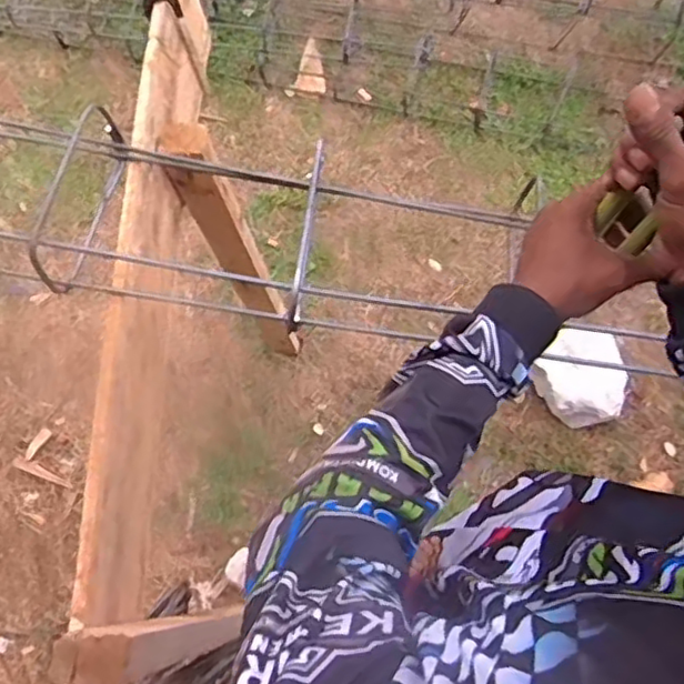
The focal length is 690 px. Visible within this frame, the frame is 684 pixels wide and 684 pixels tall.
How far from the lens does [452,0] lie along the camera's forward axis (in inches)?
69.95

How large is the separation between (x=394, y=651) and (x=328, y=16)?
1.801 m

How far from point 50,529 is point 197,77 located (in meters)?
0.953

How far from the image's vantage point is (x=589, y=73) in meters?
1.769

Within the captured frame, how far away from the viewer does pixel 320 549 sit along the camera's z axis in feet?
1.224

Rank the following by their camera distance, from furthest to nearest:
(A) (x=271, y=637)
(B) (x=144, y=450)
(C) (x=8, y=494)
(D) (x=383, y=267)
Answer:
(D) (x=383, y=267) → (C) (x=8, y=494) → (B) (x=144, y=450) → (A) (x=271, y=637)

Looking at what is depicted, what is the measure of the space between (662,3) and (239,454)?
1.545 meters

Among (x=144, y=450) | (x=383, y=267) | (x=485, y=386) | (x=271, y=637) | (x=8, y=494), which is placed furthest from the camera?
(x=383, y=267)

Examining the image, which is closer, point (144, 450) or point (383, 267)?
point (144, 450)

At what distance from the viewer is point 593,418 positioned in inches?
56.78

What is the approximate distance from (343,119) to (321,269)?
40.7cm

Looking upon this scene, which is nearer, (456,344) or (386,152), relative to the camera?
(456,344)

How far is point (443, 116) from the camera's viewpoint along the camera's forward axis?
1.717 meters

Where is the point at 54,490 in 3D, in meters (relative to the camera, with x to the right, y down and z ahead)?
(-0.591, 0.305, 1.430)

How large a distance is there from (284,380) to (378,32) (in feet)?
3.142

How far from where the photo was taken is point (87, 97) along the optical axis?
1717 millimetres

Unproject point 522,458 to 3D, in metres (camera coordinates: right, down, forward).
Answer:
(0.379, 0.244, 1.456)

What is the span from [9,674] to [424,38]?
1.701m

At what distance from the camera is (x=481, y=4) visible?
1774mm

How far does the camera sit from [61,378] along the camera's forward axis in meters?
1.515

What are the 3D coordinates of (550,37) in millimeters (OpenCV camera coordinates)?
(538, -787, 1793)

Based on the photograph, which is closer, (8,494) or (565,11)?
(8,494)

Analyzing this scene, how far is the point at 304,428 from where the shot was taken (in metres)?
1.480
